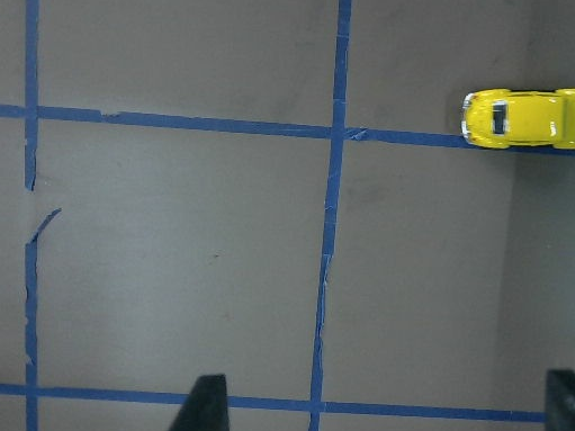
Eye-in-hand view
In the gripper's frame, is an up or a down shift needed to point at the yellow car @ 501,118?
up
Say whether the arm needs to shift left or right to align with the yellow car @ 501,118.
right
